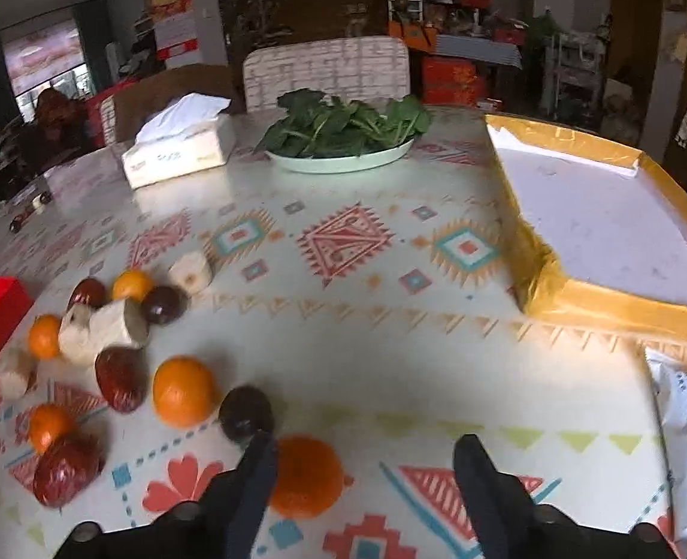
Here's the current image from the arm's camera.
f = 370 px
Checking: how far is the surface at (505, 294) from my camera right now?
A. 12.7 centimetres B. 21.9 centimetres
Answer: B
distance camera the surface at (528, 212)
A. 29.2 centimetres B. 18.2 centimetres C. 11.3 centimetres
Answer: A
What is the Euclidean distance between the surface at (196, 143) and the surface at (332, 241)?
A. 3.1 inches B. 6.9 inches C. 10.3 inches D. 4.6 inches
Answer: C
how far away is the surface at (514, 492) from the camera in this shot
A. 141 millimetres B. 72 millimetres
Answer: B
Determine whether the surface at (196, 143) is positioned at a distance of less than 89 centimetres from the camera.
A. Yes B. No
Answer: A
